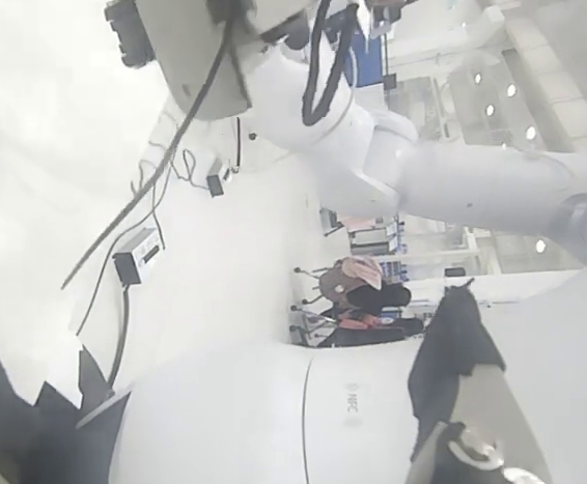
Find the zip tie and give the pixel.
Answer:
(99,238)

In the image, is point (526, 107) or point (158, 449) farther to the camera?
point (526, 107)

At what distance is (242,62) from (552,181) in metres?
0.42

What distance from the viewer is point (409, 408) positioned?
372 mm

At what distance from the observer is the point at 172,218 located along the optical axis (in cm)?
212.6

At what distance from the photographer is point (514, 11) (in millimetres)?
5848

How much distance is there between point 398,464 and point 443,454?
0.30 m

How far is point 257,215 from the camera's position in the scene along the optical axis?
11.318 ft

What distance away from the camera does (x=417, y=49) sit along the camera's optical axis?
19.343 ft

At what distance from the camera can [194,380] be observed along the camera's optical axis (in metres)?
0.41

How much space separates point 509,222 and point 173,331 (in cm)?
175.5

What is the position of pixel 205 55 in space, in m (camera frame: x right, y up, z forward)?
(-0.027, 0.052, 0.132)

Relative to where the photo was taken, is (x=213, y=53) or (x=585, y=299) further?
(x=585, y=299)

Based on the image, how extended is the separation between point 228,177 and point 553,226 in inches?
99.29

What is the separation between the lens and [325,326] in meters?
3.99

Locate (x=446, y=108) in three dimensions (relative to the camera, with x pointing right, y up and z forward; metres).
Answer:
(1.608, 1.459, 5.764)

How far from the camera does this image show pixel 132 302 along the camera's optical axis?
1714mm

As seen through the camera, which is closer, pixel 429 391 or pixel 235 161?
pixel 429 391
